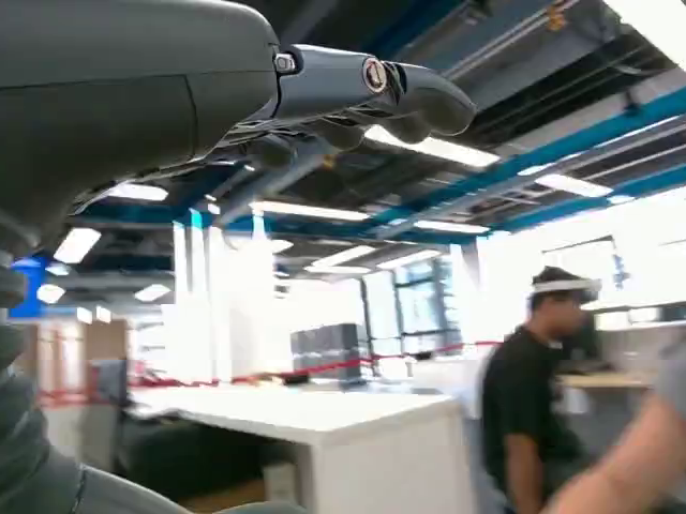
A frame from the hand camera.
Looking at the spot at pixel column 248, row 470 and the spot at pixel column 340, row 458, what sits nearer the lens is the spot at pixel column 340, row 458.
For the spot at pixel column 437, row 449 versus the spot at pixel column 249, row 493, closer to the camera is the spot at pixel column 437, row 449.
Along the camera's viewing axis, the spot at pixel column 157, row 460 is 0.75 metres out.
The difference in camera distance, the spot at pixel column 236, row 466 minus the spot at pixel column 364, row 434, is 0.31 metres.
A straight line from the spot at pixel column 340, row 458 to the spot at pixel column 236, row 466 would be 0.41 metres long.
